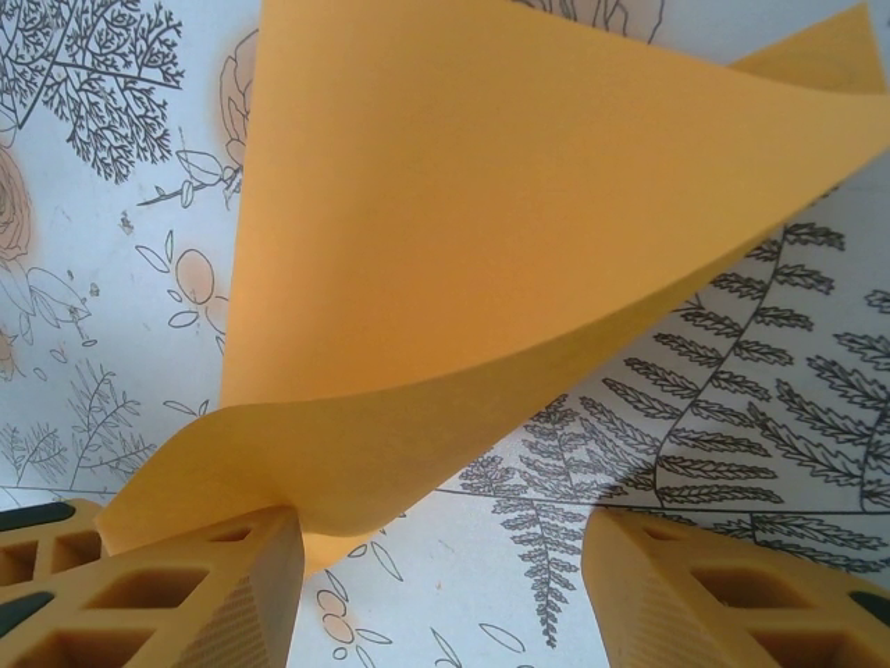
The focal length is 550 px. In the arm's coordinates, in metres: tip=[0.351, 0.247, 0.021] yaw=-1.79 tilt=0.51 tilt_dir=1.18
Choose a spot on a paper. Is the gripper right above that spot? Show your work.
Paper: at (427, 228)
Where the gripper would land: (474, 500)
Gap right in the image ~ -0.006 m
Gap up in the image ~ 0.051 m
Image right, in the arm's axes = (cos(yaw), sin(yaw)) = (cos(-1.79), sin(-1.79)) = (-0.217, -0.976)
Image up, in the arm's axes = (-sin(yaw), cos(yaw)) = (0.976, -0.217)
Move = gap right * image right + gap up * image up = -0.006 * (-0.217, -0.976) + 0.051 * (0.976, -0.217) = (0.051, -0.005) m
Target = tip + move = (0.351, 0.247) + (0.051, -0.005) = (0.402, 0.242) m
Length of the move = sqrt(0.051**2 + (-0.005)**2) = 0.051 m
Lined up (within 0.02 m)? 0.051 >= 0.02, so no
